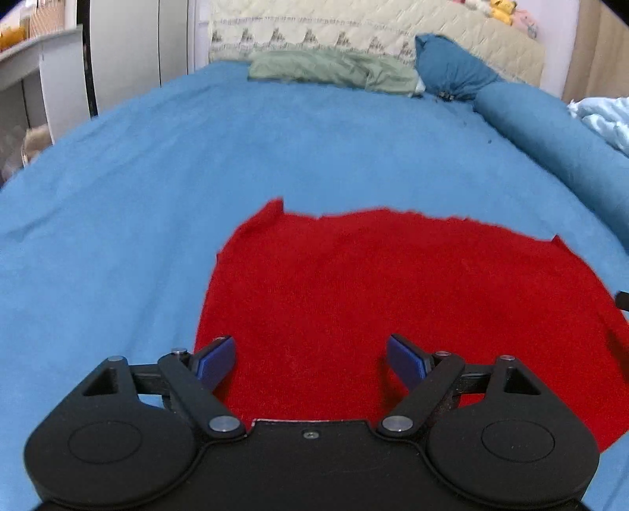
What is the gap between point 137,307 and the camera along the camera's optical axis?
0.176 metres

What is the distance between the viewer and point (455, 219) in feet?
0.933

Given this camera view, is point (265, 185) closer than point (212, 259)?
No

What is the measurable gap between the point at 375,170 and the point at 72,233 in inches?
14.12

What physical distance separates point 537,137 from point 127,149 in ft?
2.811

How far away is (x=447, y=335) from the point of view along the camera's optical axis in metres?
0.179

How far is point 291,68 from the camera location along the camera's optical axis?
79.0cm

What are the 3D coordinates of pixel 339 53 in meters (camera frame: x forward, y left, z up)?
(0.819, -0.099, 0.768)

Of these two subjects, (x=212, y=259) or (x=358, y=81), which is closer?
(x=212, y=259)

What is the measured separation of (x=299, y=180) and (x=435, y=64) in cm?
113.3

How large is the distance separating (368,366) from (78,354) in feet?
0.610

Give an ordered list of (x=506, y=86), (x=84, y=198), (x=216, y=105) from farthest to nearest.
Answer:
(x=506, y=86) → (x=216, y=105) → (x=84, y=198)

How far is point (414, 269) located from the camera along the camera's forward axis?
22.1cm

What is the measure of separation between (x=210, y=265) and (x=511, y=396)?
203 millimetres

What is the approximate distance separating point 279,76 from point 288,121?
49.8cm

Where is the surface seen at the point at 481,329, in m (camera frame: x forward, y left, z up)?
(0.184, -0.123, -0.042)

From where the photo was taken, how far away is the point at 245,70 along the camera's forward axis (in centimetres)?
90.0

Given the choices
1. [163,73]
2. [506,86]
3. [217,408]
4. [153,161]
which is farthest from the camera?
[163,73]

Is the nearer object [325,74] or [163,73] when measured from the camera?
[325,74]

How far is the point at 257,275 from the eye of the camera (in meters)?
0.202

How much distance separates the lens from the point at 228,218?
0.829 feet

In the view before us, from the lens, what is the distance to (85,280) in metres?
0.183

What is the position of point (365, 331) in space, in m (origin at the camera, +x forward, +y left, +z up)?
(0.178, -0.034, -0.037)
